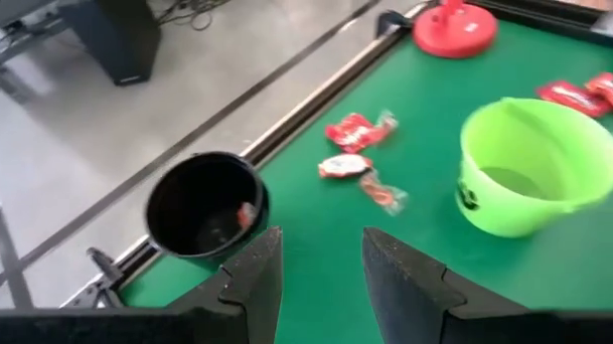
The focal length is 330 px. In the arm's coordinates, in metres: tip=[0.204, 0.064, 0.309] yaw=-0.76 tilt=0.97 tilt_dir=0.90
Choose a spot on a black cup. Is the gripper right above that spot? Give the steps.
Black cup: pixel (207, 204)
Going straight down, the gripper lands: below the picture
Error right in the picture: about -0.180 m
Error up in the picture: about 0.211 m
Picture right, in the arm's axes = (cos(yaw), sin(yaw)) = (cos(-0.76), sin(-0.76)) = (0.725, -0.689)
Picture up, in the arm's axes = (-sin(yaw), cos(yaw)) = (0.689, 0.725)
Move = error right * picture right + error up * picture up = -0.180 * (0.725, -0.689) + 0.211 * (0.689, 0.725) = (0.015, 0.277) m
Target = tip + move = (0.204, 0.064) + (0.015, 0.277) = (0.219, 0.341) m
Length of the move = sqrt(0.015^2 + 0.277^2) = 0.277 m
Lined up (within 0.02 m)? 0.277 >= 0.02, so no
